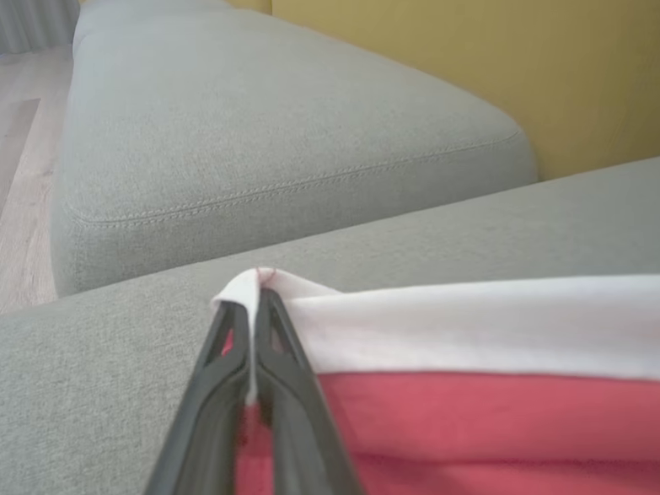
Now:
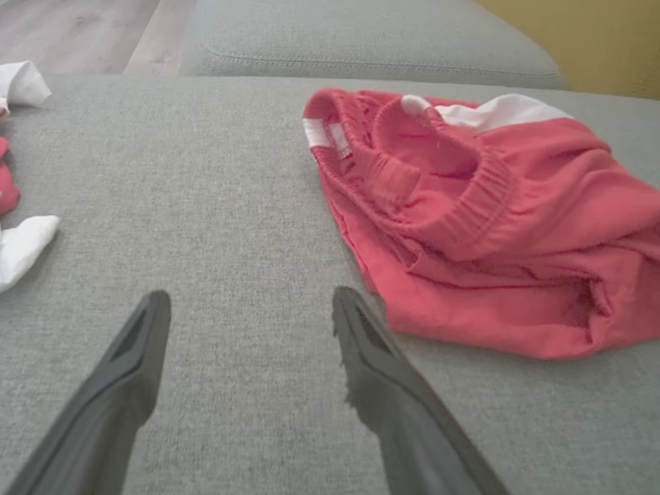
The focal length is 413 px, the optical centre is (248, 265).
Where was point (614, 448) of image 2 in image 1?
out of view
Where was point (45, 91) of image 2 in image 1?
out of view
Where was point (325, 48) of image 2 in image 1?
[236, 177]
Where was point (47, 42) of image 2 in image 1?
out of view
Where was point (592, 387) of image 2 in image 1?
out of view
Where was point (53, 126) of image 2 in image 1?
out of view
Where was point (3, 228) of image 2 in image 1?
out of view
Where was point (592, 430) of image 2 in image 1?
out of view
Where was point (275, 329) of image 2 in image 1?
out of view
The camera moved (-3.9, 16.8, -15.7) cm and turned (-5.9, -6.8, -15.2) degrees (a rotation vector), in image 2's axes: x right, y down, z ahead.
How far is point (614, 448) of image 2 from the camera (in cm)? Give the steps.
Same point in image 1: out of view, so can't triangulate
Depth ≈ 14.2 cm
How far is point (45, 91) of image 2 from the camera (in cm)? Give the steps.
Same point in image 1: out of view, so can't triangulate
Depth ≈ 30.4 cm
